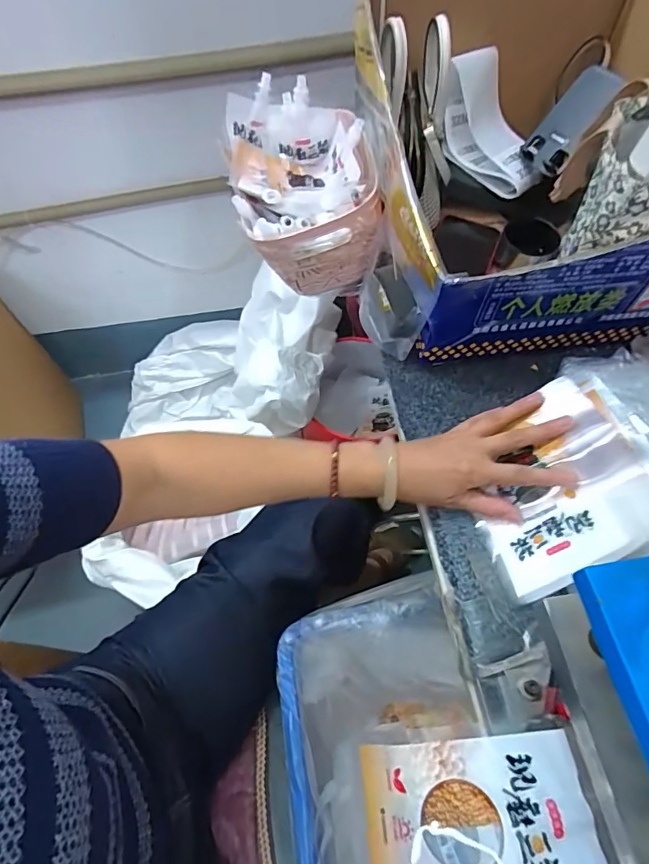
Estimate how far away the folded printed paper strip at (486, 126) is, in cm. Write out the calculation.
Endpoints: (460, 54), (508, 200)
True size: about 20.4 cm
Size in the image = sqrt((508 - 460)^2 + (200 - 54)^2) = 154 px
Focal length: about 480 px
Depth = focal length * true size / size in the image = 480 * 20.4 / 154 = 63.6 cm
